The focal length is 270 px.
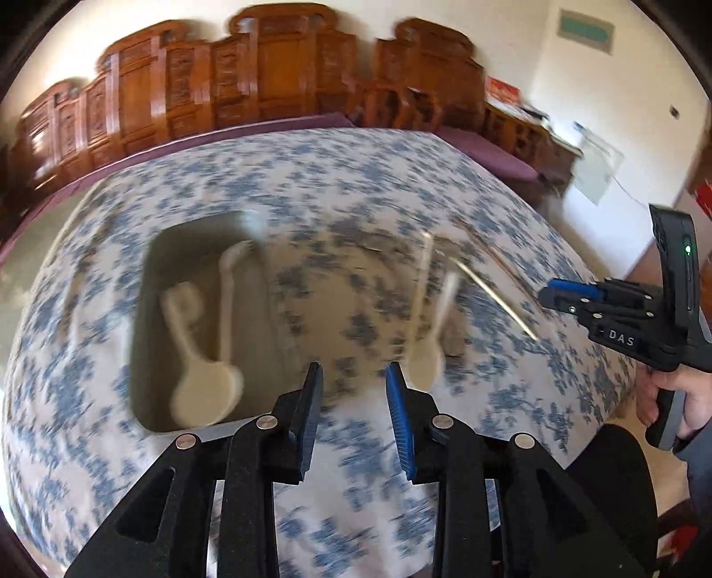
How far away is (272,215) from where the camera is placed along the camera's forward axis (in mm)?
340

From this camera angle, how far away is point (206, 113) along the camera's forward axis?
0.881m

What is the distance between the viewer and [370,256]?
0.307 meters

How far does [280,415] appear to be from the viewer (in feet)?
0.268

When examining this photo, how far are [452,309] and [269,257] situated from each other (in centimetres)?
20.5

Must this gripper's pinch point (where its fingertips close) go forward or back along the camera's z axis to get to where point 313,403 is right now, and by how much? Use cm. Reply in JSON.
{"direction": "back", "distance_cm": 3.9}

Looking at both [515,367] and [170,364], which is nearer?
[170,364]

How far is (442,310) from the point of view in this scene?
0.883ft

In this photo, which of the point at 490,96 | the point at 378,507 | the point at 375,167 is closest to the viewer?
the point at 378,507

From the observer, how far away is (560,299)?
7.38 inches

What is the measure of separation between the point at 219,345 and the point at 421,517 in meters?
0.215

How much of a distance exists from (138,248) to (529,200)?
1486 millimetres

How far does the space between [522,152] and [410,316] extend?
1.409m

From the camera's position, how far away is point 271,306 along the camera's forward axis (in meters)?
0.250

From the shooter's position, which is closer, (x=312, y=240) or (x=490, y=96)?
(x=312, y=240)

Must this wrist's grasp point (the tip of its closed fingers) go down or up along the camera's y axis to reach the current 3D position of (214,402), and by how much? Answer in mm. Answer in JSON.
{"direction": "down", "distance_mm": 34}

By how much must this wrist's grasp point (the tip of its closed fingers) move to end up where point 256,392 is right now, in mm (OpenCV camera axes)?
(-77, 36, 67)

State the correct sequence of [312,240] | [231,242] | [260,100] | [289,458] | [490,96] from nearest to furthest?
[289,458] → [231,242] → [312,240] → [260,100] → [490,96]

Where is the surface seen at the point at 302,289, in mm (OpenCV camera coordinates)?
(-52, -13, 268)

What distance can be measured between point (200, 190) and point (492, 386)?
1.613 ft

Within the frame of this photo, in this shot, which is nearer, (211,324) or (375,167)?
(211,324)

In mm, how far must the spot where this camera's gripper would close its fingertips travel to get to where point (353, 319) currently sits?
123

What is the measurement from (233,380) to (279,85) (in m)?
1.304

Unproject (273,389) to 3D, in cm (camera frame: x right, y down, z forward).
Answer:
(-6.4, 6.8, 20.1)

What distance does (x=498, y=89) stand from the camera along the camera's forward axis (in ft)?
3.753

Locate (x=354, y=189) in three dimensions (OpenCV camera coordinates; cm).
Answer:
(-0.2, -17.8, 40.4)

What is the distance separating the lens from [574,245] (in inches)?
54.66
